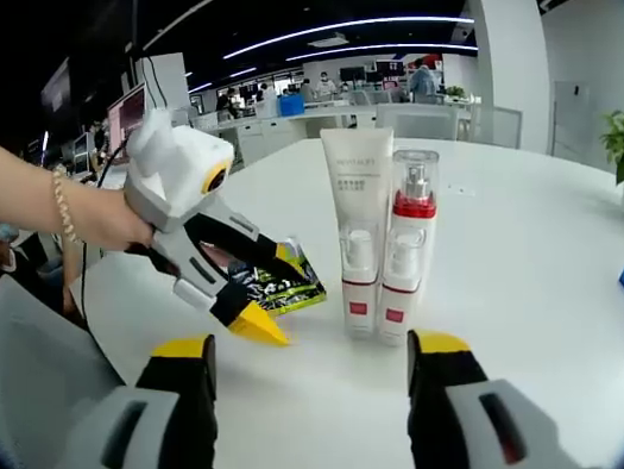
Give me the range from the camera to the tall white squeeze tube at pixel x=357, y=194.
8.2 in.
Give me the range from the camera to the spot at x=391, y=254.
7.0 in.
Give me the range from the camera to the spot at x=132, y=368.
8.3 in.
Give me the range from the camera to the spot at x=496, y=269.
10.7 in.
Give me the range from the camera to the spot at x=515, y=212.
14.9 in.
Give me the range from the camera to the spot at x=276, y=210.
20.7 in.
